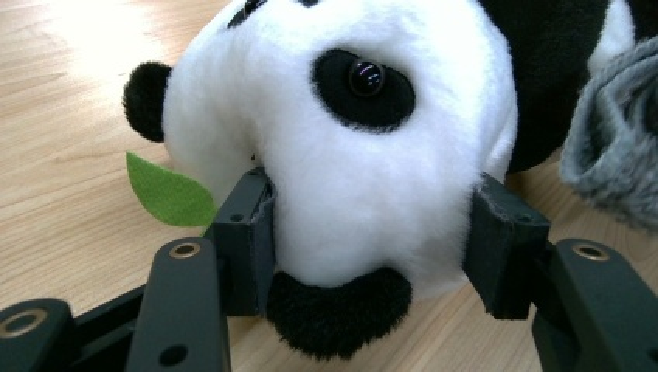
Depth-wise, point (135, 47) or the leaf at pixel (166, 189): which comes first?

The leaf at pixel (166, 189), it seems.

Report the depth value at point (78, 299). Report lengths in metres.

It's roughly 0.126 metres from the lens.

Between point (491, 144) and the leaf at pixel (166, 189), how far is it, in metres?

Looks like 0.110 metres.

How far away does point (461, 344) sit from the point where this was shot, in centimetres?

Its depth is about 14.8 centimetres.

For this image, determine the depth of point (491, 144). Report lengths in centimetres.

Roughly 8.9 centimetres.

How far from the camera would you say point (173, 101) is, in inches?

About 4.1 inches from the camera.

